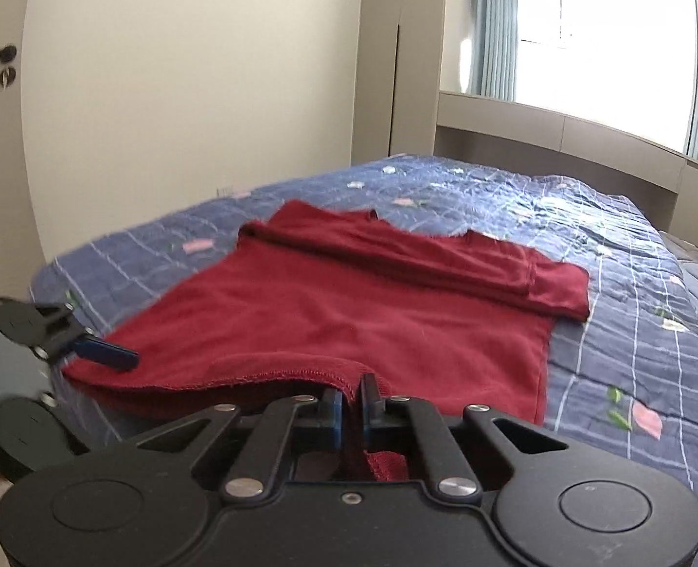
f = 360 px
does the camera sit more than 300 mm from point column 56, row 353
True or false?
false
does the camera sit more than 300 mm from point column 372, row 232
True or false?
true
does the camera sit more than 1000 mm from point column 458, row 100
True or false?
true
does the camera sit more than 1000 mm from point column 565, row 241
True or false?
false
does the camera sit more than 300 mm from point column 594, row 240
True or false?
true
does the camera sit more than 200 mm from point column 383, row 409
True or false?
false
